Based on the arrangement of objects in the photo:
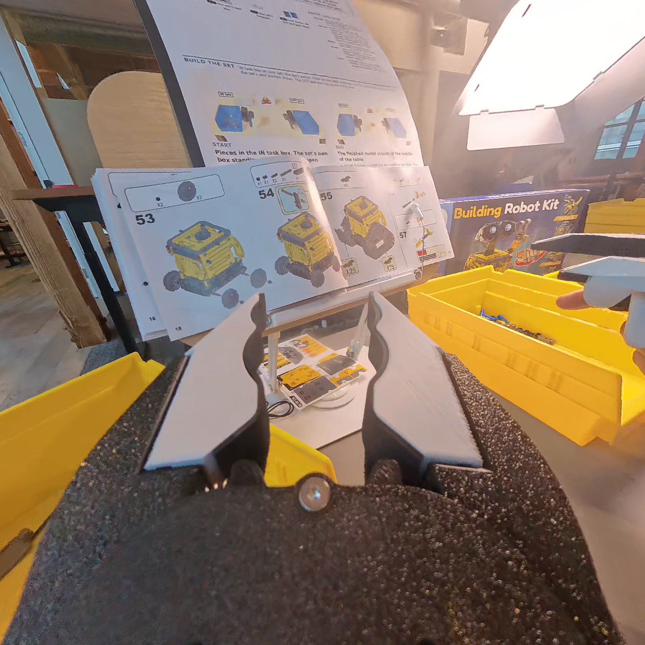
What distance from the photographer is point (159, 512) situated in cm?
5.3

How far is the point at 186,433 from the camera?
0.220ft

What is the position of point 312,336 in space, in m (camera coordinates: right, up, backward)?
(-0.021, -0.028, -0.549)

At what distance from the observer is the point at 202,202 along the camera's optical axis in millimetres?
221

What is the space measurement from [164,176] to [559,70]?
24.49 inches

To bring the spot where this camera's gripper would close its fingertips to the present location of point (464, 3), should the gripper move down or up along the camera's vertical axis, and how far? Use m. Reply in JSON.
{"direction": "up", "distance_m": 0.437}

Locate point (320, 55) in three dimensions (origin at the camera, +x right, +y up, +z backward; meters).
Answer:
(-0.002, 0.304, -0.309)

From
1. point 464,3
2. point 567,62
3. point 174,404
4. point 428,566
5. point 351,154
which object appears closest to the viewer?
point 428,566

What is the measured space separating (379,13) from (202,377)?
5.00m

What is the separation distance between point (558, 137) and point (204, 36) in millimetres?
613

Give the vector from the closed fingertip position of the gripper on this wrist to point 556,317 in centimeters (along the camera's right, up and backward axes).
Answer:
(38.0, -0.7, -28.7)

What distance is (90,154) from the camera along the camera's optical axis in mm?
2650

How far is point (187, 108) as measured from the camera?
0.23 metres

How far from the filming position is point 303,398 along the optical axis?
362 mm

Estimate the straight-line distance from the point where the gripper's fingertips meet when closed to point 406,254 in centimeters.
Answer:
21.2

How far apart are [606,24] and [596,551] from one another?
2.030 feet

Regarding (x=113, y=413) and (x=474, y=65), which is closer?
(x=113, y=413)

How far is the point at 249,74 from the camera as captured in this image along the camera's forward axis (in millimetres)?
261

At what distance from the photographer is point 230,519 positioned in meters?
0.05

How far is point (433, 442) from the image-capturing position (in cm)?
6.6

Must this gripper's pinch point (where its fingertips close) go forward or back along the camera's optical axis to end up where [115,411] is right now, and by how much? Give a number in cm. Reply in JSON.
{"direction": "forward", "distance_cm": 15.9}

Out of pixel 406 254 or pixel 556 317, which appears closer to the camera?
pixel 406 254

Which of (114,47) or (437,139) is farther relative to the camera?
(114,47)

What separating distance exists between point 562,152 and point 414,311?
434mm

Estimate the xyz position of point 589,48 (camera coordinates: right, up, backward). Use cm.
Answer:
(39.3, 40.4, -39.9)

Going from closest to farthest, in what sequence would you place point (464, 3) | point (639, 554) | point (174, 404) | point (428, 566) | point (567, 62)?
point (428, 566), point (174, 404), point (639, 554), point (464, 3), point (567, 62)

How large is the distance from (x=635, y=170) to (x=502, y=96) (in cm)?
206.8
